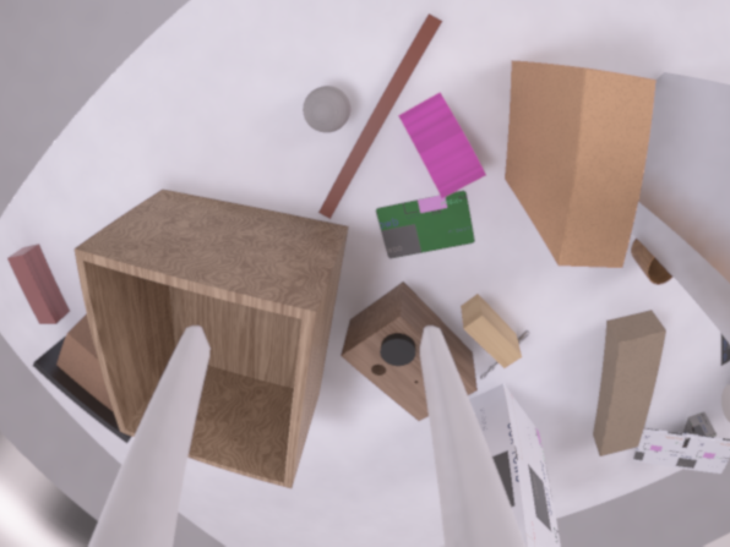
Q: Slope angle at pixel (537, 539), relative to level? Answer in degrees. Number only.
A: 90
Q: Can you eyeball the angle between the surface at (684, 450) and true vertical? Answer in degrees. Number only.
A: 60
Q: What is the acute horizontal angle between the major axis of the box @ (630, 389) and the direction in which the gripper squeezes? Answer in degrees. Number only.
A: 74
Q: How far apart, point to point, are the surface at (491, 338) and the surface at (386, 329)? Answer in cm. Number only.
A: 10.7
